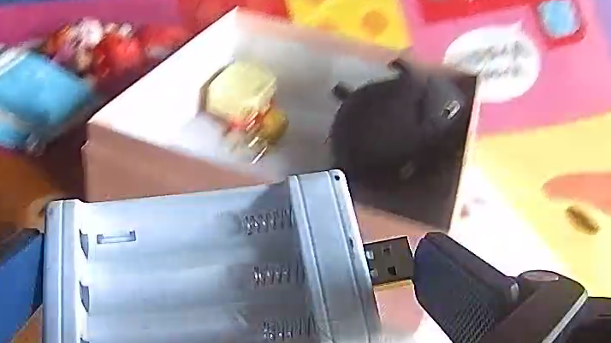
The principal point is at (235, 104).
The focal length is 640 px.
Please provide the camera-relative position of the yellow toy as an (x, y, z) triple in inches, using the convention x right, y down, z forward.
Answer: (0.4, 0.4, 18.4)
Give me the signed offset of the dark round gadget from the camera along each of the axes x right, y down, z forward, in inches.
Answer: (4.0, 0.8, 15.3)
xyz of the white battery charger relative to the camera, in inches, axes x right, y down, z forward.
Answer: (-0.2, 1.4, 4.5)
